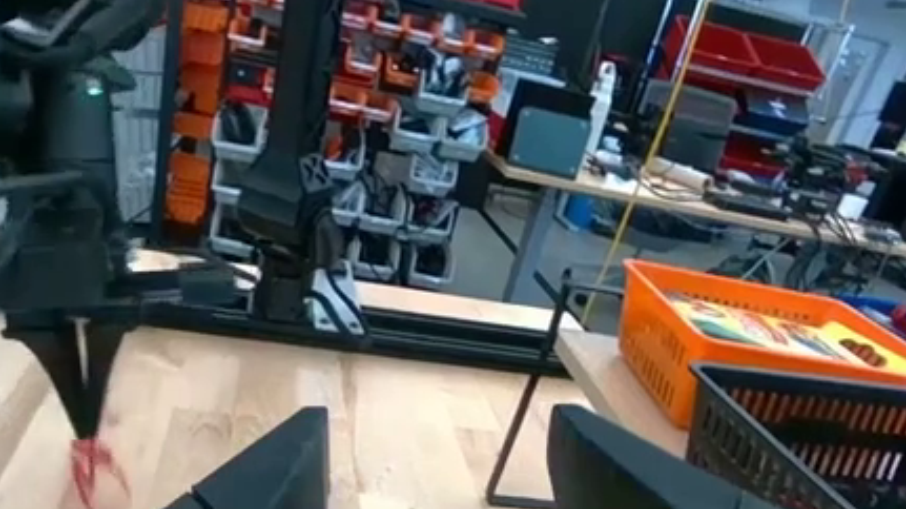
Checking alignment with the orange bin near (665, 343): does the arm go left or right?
right
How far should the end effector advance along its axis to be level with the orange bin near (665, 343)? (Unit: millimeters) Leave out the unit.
241
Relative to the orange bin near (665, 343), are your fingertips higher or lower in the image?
lower
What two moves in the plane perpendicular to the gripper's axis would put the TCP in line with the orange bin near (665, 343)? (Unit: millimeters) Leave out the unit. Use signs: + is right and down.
146, 85
